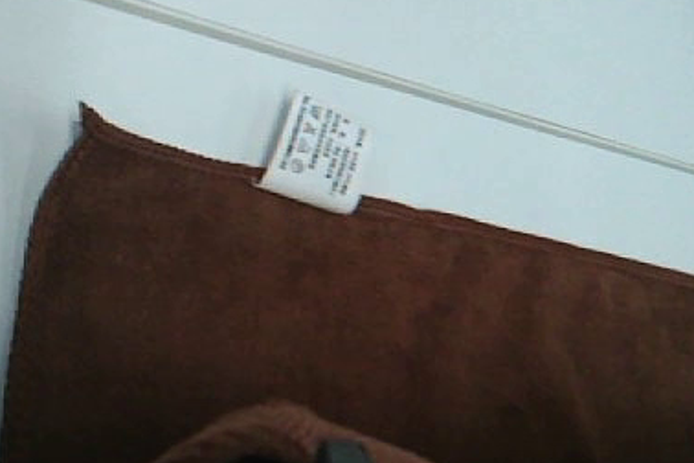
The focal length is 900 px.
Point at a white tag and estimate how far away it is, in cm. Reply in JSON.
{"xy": [314, 153], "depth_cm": 22.6}
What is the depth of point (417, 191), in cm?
25.2
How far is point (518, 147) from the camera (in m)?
0.278
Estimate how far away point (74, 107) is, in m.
0.204
